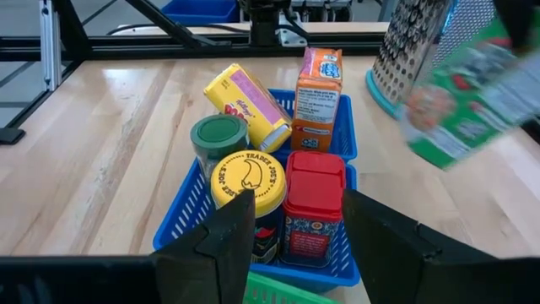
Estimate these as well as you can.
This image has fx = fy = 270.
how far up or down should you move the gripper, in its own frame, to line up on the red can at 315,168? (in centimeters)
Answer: It's 3.0 cm down in the gripper's frame.
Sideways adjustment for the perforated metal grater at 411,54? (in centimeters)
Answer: 17.3 cm to the right, more or less.
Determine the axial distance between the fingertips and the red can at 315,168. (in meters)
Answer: 0.103 m forward.
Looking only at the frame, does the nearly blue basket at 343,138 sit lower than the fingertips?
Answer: No.
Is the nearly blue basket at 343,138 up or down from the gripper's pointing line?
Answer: Shift down.
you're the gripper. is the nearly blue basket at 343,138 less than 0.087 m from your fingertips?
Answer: no
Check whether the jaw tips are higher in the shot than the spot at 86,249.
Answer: Yes.
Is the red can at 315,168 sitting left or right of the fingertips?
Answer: For the red can at 315,168, it's right.
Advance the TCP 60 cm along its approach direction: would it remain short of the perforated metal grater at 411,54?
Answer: no
